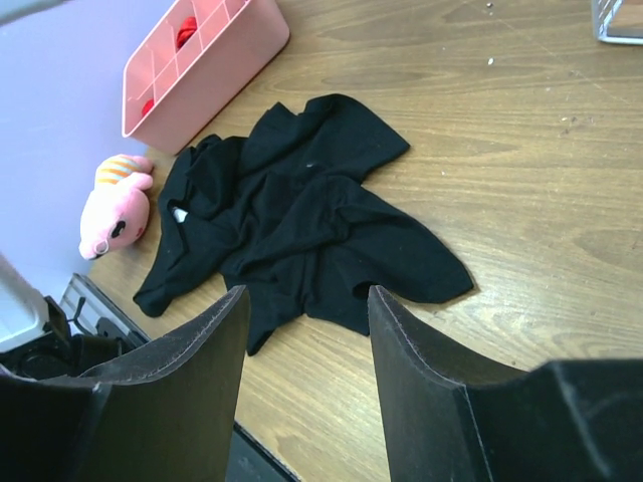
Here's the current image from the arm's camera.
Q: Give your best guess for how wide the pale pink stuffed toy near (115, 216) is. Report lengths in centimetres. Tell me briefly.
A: About 9.3 cm across.
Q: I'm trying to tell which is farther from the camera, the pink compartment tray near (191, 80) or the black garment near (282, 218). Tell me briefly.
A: That would be the pink compartment tray.
